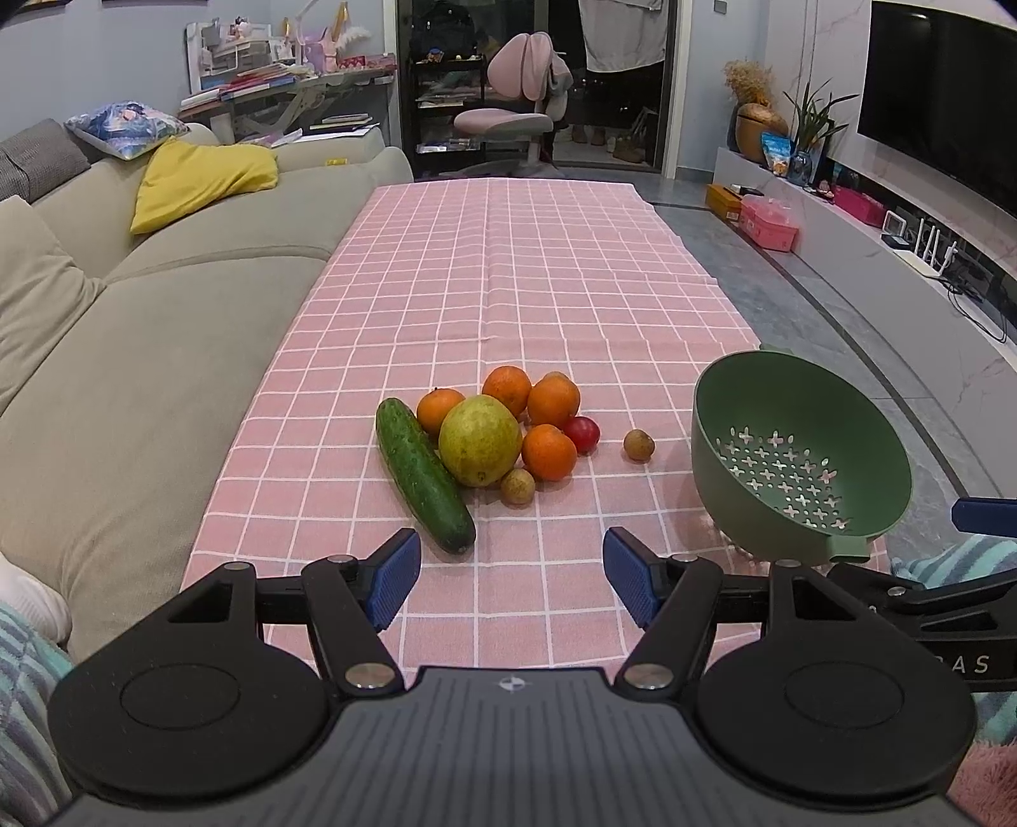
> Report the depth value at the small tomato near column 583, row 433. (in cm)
Approx. 38.2 centimeters.
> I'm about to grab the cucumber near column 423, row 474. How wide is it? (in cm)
Approx. 3.7 centimeters.
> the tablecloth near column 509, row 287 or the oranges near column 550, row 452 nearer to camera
The oranges.
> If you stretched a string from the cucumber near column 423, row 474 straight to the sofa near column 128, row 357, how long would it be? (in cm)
Approx. 51.4 centimeters.
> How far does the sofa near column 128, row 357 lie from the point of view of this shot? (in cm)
Approx. 48.8 centimeters.
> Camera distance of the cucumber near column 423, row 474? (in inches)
Approx. 12.8 inches.
